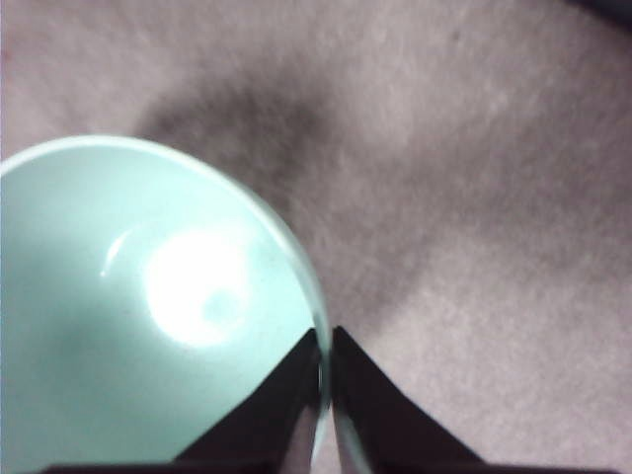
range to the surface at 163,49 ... 0.16m.
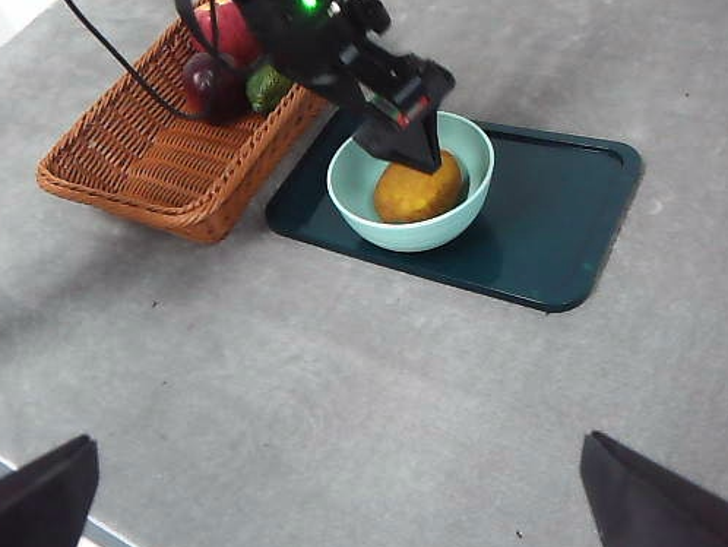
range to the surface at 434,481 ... 0.39m.
